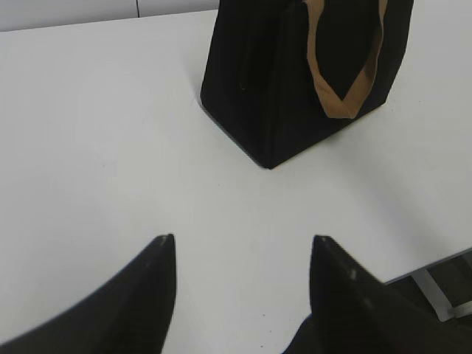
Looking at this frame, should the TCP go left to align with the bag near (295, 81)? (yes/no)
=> no
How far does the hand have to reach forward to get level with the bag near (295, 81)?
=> 0.301 m or so.
